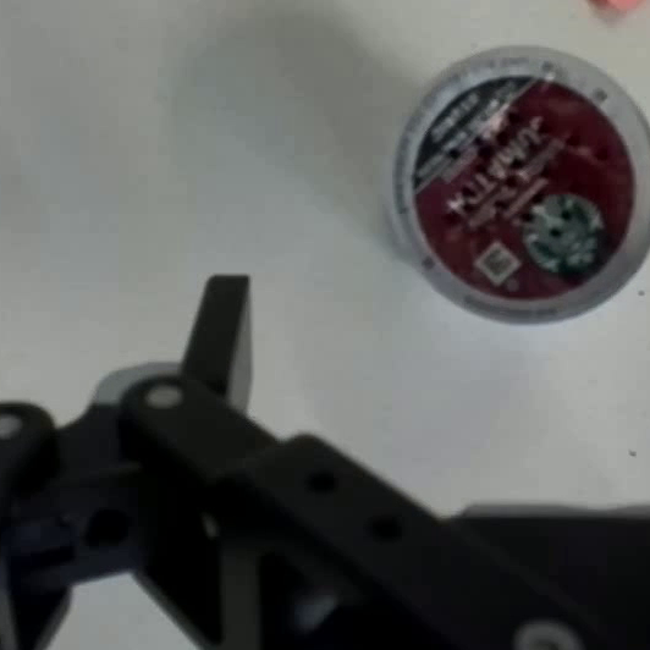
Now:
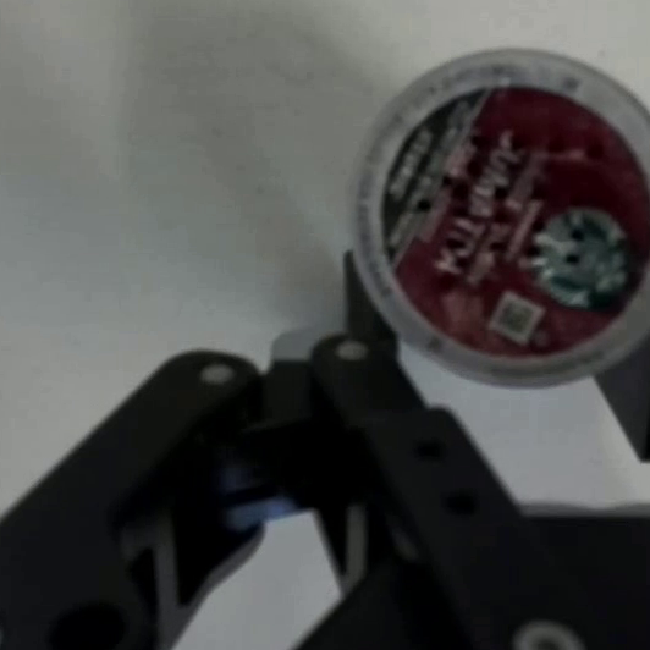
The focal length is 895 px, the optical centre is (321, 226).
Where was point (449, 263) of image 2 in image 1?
moved
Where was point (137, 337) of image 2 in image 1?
[53, 226]
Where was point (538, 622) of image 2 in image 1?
on the gripper
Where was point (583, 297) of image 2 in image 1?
moved
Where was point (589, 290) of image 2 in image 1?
moved
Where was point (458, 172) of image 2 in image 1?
moved
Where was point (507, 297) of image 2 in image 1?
moved
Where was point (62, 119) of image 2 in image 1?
out of view
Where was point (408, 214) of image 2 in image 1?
moved
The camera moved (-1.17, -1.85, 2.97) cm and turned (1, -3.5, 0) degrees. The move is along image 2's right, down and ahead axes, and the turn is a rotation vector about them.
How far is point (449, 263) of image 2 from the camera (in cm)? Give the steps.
In image 1: it moved, so can't triangulate
Depth by eye ≈ 12.9 cm
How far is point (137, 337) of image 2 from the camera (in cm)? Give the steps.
In image 1: (53, 226)
Lens distortion: small
Without the rotation = (53, 226) rotated by (-1, 3.5, 0) degrees = (112, 242)
Shift in y = 242 - 337 = -95 px
Pixels from centre = 242 - 226 = 16 px
Depth = (focal length * move down - pixels from centre * move ahead) / shift = (895 * (-1.85) - 16 * 2.97) / (-95) = (-1655.75 - 47.52) / (-95) = -1703.27 / (-95) = 17.9 cm
